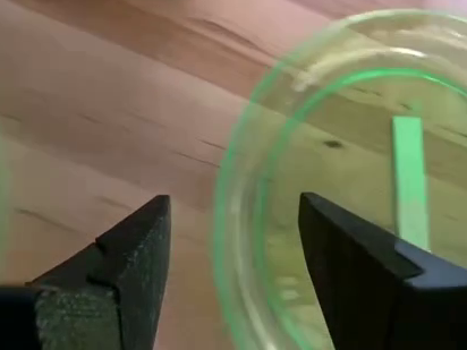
Q1. How far is the plate at (348, 169) beyond where the jaws currently end, along the gripper axis?
A1. 3.2 cm.

Q2. Compute the lateral displacement of the plate at (348, 169) from the center of the fingertips.
A2. Right by 4.5 cm.

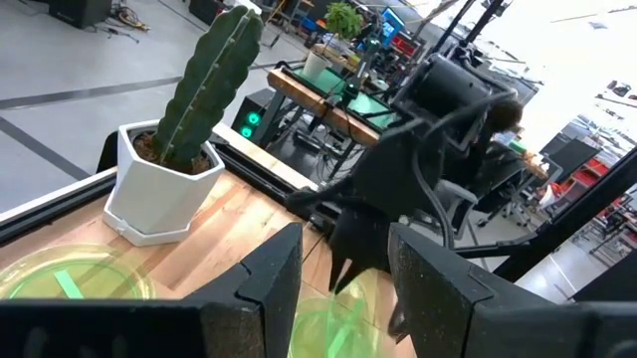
Q3. How far is the white potted cactus at (169, 159) beyond where the jaws currently end, along the gripper axis?
A3. 32.2 cm.

Q4. Compute the lateral displacement of the white potted cactus at (169, 159) from the center of the fingertips.
A4. Left by 21.7 cm.

